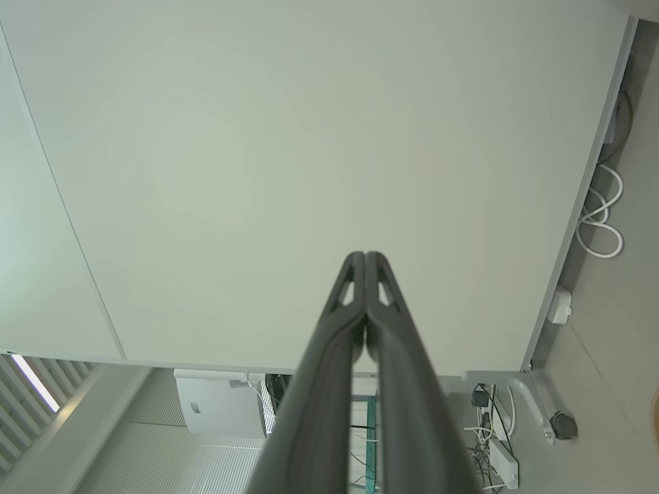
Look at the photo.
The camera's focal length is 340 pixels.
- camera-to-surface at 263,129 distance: 0.680 m
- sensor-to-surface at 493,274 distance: 0.772 m
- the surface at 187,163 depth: 0.733 m
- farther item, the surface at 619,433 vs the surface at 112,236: the surface at 112,236
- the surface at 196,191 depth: 0.762 m
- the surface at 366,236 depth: 0.766 m
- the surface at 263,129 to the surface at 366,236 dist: 0.312 m
